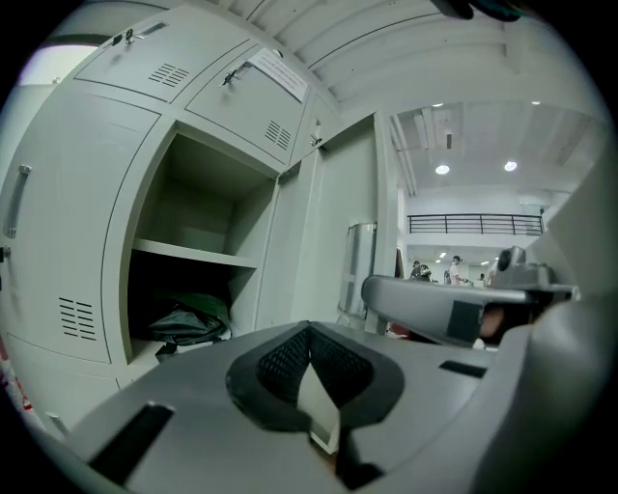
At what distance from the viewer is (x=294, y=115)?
1.125 ft

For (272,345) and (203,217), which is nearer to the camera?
(272,345)

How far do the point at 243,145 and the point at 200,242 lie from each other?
17.56 inches

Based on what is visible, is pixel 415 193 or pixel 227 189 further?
pixel 415 193

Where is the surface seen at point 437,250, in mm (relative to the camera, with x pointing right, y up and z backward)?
(4217, -49, -3839)

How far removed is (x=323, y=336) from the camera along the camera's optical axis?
8.6 cm

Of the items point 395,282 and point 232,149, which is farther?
point 232,149

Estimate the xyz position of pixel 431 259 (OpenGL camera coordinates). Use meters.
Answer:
(4.148, -0.345, -4.077)

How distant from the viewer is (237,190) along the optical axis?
18.43 inches

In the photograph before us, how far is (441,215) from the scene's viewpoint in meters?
3.693

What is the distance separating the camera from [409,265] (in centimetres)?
477.4

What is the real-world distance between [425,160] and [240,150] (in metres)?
5.839

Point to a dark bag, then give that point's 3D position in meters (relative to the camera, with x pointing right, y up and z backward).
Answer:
(188, 324), at (-0.256, -0.163, -0.240)

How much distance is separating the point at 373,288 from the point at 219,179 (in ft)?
1.657

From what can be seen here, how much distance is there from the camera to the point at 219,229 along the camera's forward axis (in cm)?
57.1

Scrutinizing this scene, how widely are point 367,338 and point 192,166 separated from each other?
51.1 centimetres

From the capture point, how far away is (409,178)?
4.476m

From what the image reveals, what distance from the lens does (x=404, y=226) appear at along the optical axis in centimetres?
501.0
